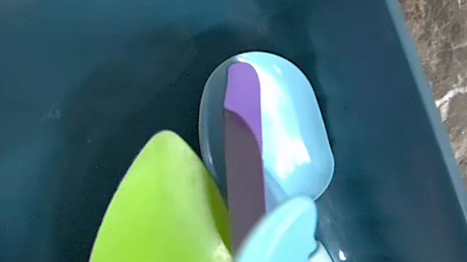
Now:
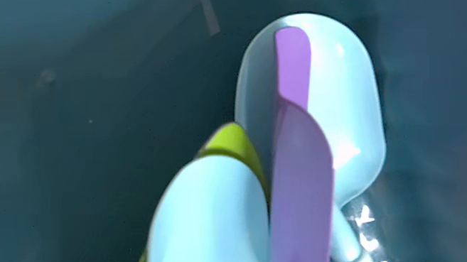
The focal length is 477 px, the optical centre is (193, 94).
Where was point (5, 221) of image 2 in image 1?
[26, 219]
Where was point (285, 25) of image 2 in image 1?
[236, 61]
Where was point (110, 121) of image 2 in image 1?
[104, 143]
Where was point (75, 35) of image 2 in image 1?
[76, 79]
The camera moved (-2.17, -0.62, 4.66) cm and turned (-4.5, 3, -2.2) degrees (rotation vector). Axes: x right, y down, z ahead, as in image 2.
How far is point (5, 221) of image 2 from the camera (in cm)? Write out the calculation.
In image 1: (26, 219)
Lens distortion: small, but non-square pixels can throw off triangulation
Estimated depth ~ 13.9 cm
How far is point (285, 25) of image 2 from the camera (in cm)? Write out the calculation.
In image 1: (236, 61)
Lens distortion: small
Without the rotation = (236, 61) rotated by (4.5, -3, 2.2) degrees = (213, 24)
Parallax in x = 213 - 285 = -72 px
Pixels from centre = 213 - 193 = 20 px
Depth = (focal length * move right - pixels from centre * move ahead) / parallax = (477 * (-2.17) - 20 * 4.66) / (-72) = (-1035.09 - 93.2) / (-72) = -1128.29 / (-72) = 15.7 cm
